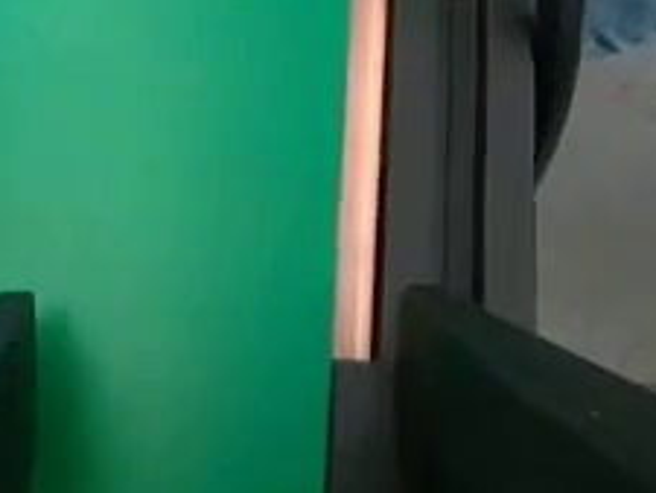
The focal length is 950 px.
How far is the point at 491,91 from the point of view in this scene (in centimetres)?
12.2

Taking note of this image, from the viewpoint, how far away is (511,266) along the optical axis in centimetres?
11.8

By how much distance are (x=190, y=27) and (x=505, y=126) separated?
41 millimetres

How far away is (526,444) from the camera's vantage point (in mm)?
82

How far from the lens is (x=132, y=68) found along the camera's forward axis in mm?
118

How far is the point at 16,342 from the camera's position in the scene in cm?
8.9

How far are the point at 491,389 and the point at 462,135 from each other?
43mm

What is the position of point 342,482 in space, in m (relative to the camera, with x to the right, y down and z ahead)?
(0.001, 0.026, 0.110)

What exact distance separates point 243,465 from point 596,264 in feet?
2.825

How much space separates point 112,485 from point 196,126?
0.146 ft

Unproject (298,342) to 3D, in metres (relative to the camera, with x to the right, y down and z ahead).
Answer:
(-0.004, 0.011, 0.113)

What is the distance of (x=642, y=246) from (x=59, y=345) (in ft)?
2.912

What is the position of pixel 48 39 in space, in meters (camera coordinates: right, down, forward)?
(-0.036, -0.027, 0.118)

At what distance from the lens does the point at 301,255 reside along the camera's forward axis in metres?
0.115

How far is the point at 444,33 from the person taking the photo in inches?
4.85

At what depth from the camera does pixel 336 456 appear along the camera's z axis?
0.361 feet

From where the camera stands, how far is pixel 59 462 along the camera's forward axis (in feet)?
0.353

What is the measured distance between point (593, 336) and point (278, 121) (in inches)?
33.33
